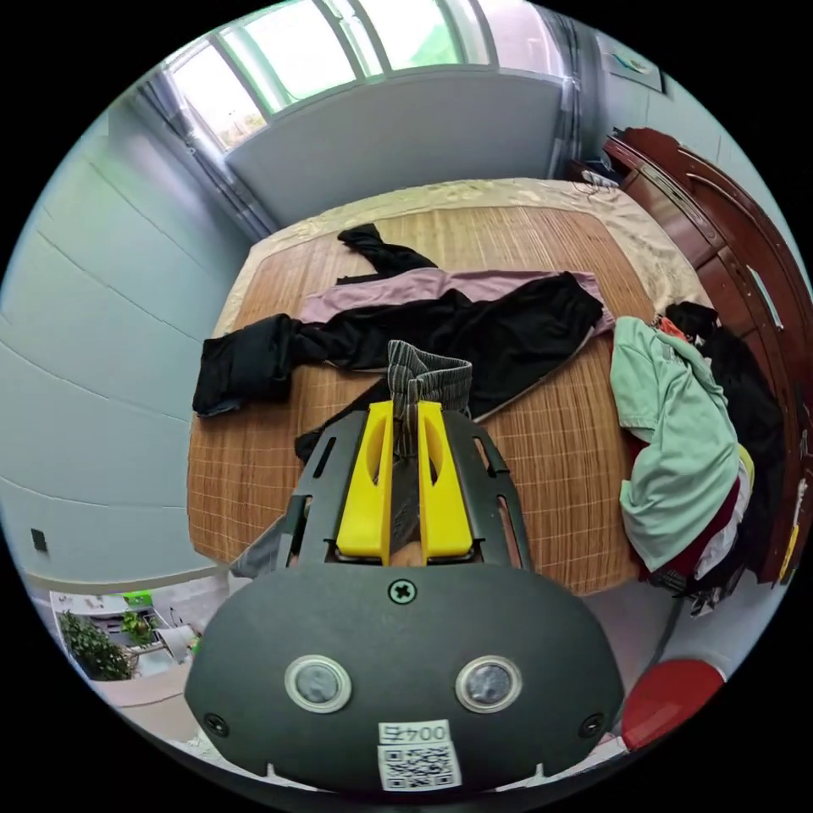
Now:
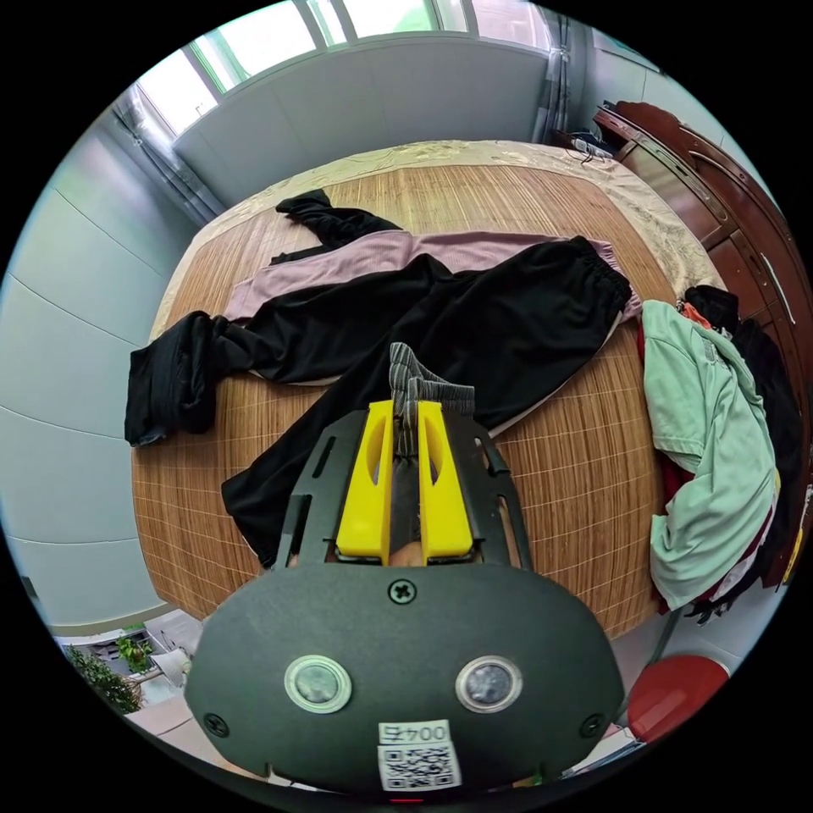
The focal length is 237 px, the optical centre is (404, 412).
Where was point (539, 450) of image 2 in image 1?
[525, 420]
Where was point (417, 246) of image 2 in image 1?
[447, 280]
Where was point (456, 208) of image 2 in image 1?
[477, 249]
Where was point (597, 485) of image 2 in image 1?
[570, 449]
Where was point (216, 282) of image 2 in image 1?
[285, 291]
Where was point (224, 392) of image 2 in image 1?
[300, 375]
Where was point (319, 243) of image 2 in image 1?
[375, 271]
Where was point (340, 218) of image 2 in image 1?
[392, 253]
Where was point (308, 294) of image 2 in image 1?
[371, 310]
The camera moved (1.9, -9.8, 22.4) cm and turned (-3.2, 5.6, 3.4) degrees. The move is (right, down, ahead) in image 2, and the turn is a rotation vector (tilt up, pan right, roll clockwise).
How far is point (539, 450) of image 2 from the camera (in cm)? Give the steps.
Same point in image 1: (525, 420)
Lens distortion: too large to triangulate
Depth by eye: about 38.8 cm
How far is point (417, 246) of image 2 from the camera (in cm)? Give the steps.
Same point in image 1: (447, 280)
Lens distortion: too large to triangulate
Depth by eye: about 48.2 cm
